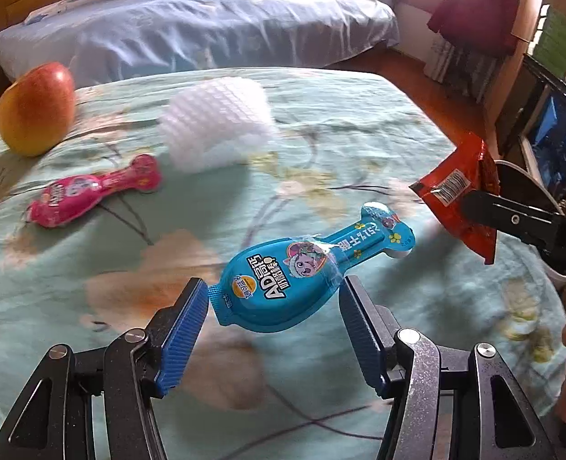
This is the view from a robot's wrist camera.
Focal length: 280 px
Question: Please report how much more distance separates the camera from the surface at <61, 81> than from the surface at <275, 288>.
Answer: Around 49 mm.

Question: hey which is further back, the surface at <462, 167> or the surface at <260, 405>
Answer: The surface at <462, 167>.

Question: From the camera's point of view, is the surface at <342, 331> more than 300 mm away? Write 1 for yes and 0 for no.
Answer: 0

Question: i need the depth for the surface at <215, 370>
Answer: Around 118 mm.

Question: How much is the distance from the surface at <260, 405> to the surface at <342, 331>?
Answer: Around 55 mm.

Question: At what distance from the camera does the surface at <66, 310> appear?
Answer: Around 119 mm.

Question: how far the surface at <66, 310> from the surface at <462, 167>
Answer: Around 247 mm.

